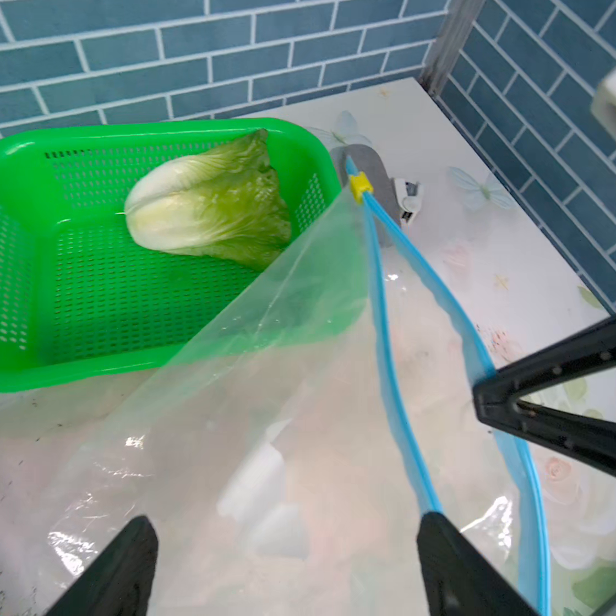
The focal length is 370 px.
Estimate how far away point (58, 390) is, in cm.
37.6
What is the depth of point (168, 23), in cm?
44.2
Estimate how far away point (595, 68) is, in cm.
47.1
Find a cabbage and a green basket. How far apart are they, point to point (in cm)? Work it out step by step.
Cabbage: at (207, 206), depth ≈ 38.4 cm
Green basket: at (61, 305), depth ≈ 41.0 cm
Gap across the image ≈ 19.2 cm
Depth gap = 41.0 − 38.4 = 2.6 cm
Total distance = √(gap across the image² + depth gap²) = √(19.2² + 2.6²) = 19.4 cm
